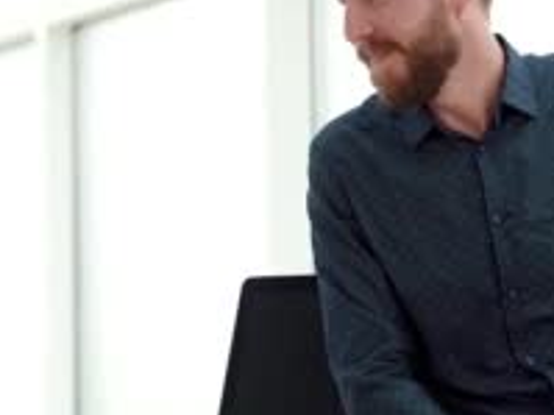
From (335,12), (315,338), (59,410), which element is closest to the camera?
(315,338)

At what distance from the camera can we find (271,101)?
205 inches

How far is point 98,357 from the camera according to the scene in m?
6.36

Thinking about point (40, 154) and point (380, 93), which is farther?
point (40, 154)

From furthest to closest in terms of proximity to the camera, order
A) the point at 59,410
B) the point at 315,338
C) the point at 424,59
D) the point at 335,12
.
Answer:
the point at 59,410
the point at 335,12
the point at 315,338
the point at 424,59

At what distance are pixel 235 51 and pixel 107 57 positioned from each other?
2.58ft

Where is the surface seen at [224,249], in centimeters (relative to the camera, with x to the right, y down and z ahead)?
(-14, 11, 570)

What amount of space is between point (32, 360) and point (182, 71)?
124 centimetres

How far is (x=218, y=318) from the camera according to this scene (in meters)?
5.71

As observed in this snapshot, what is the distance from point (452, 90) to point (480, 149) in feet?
0.29

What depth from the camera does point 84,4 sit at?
625cm

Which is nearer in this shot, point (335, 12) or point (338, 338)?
point (338, 338)

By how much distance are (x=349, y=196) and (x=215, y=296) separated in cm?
287

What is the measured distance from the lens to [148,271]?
610cm

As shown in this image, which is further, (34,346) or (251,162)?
(34,346)

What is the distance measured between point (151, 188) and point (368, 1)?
10.9ft

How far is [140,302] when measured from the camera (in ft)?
20.1

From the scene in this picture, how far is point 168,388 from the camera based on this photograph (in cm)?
600

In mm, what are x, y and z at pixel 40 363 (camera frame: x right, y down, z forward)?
(-727, 479, 6527)

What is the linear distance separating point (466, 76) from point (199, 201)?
304 centimetres

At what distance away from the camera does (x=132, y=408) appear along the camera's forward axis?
20.3 ft

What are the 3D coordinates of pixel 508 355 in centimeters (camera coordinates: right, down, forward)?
(29, 19, 273)

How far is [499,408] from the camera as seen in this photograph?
2744 millimetres
